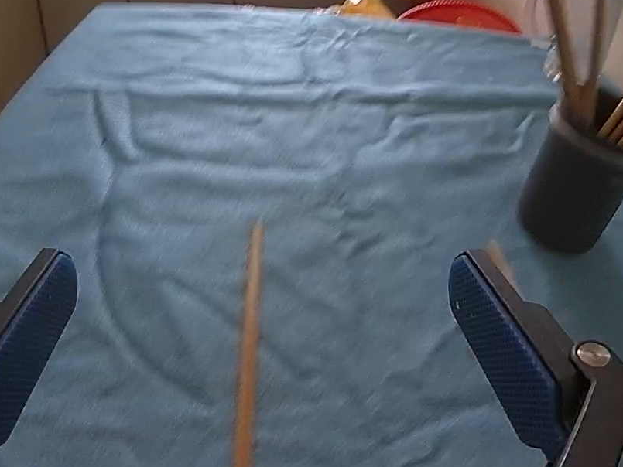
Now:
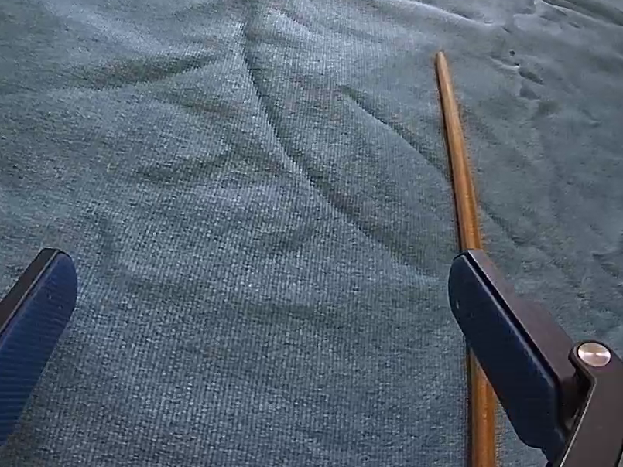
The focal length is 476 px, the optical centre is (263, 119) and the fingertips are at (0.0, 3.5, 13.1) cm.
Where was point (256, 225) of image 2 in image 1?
[91, 379]
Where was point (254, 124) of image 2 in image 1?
[96, 311]
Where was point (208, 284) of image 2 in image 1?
[59, 416]
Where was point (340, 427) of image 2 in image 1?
out of view
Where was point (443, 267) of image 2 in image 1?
[222, 401]
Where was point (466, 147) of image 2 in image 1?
[262, 304]
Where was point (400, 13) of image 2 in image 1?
[231, 189]
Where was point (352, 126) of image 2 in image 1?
[164, 304]
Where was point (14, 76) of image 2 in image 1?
out of view
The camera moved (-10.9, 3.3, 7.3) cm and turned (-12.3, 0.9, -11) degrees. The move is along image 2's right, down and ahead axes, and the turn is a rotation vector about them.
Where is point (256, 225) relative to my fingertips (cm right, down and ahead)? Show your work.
Match in image 1: (91, 379)
Lens distortion: too large to triangulate
Depth ≈ 15.2 cm
Right of the camera = (x - centre x) × depth / focal length = (256 - 263) × 15.2 / 476 = -0.2 cm
Down from the camera = (y - centre y) × depth / focal length = (225 - 119) × 15.2 / 476 = 3.4 cm
From the fingertips = (right, down, depth) - fingertips = (-0.2, 3.4, 15.2) - (0.0, 3.5, 13.1) = (-0.2, -0.1, 2.1) cm
Between the fingers? no
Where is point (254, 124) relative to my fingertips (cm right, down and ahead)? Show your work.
Match in image 1: (96, 311)
Lens distortion: too large to triangulate
Depth ≈ 18.3 cm
Right of the camera = (x - centre x) × depth / focal length = (254 - 263) × 18.3 / 476 = -0.3 cm
Down from the camera = (y - centre y) × depth / focal length = (124 - 119) × 18.3 / 476 = 0.2 cm
From the fingertips = (right, down, depth) - fingertips = (-0.3, 0.2, 18.3) - (0.0, 3.5, 13.1) = (-0.3, -3.3, 5.2) cm
Between the fingers? no
